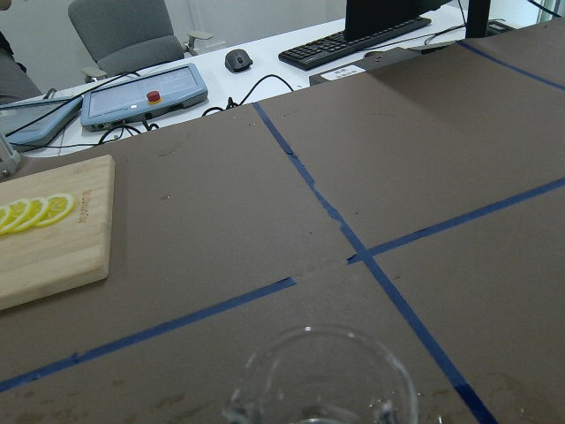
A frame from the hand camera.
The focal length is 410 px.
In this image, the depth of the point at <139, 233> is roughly 18in.
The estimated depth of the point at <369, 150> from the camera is 21in.
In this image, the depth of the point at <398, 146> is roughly 20in.
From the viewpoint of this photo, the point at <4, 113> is 40in away.
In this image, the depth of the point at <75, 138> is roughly 36in.
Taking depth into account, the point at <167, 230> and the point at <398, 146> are 12in apart.
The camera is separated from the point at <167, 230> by 18in.
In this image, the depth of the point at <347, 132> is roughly 22in.
